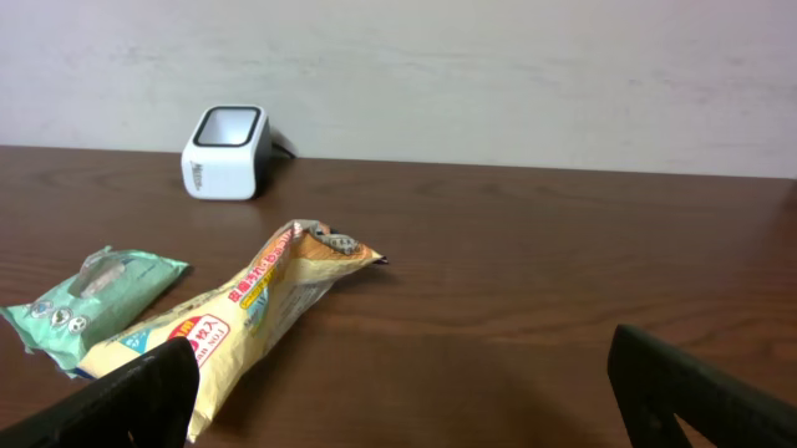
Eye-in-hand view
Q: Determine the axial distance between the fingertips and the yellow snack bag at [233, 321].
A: 0.117 m
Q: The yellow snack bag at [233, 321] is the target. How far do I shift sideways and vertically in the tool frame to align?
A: 0.095 m to the left, then 0.079 m down
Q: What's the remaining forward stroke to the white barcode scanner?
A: 0.398 m
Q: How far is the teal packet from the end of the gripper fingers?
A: 0.296 m
